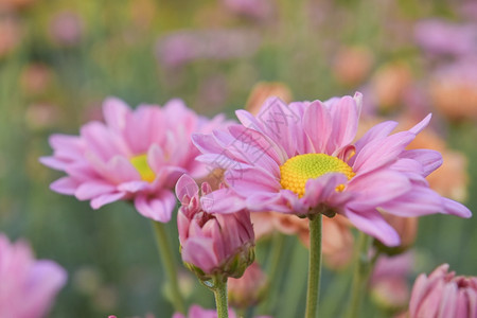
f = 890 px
What length does the flower bud at pixel (213, 231) have in cm?
=> Around 2.1 centimeters.
How much jaw opening does the green stem at pixel (169, 265) require in cm?
=> Around 0.3 centimeters.
I'd like the distance from the camera to the yellow flower center at pixel (311, 171). [cm]
=> Around 18.6 centimeters.
the depth at the pink petal at pixel (414, 202) in cm?
=> Around 16.8 centimeters.
Need to know the nearer one: the flower bud at pixel (213, 231) or the green stem at pixel (169, 265).
=> The flower bud.
The flower bud at pixel (213, 231) width in cm?
=> Around 1.4 centimeters.
